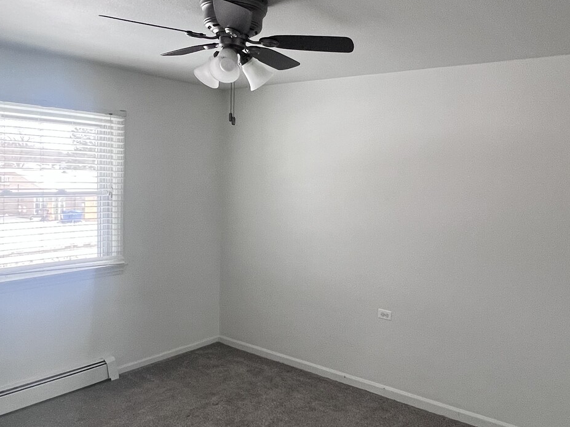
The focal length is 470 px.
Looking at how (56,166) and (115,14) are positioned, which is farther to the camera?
(56,166)

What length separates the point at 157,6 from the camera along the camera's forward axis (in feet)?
7.76

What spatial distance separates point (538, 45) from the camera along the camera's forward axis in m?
2.53

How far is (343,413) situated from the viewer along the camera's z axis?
3340 millimetres

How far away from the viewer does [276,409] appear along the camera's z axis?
3423 mm

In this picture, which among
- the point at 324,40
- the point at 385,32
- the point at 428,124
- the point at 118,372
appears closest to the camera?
the point at 324,40

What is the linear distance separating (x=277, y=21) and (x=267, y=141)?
74.5 inches

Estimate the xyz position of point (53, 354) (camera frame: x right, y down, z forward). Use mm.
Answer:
(-1670, 1052, 3738)

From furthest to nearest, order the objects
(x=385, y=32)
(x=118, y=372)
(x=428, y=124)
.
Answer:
(x=118, y=372) → (x=428, y=124) → (x=385, y=32)

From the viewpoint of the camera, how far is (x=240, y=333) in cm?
464

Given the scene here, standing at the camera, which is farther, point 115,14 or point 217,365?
point 217,365

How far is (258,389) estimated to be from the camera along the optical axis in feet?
12.3

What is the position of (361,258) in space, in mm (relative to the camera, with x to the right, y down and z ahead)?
(651, 363, 3707)

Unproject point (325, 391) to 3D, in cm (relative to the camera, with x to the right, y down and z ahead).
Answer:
(36, 141, 370)

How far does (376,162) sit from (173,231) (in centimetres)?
195

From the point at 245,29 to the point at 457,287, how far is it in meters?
2.21

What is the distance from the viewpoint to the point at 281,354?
4.30 m

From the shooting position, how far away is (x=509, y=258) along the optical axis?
2.92 meters

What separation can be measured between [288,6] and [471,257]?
2004 mm

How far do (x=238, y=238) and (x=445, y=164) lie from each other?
220 cm

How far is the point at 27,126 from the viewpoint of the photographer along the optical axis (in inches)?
138

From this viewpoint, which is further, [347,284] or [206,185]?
[206,185]

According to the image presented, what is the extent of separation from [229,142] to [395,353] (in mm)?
2500
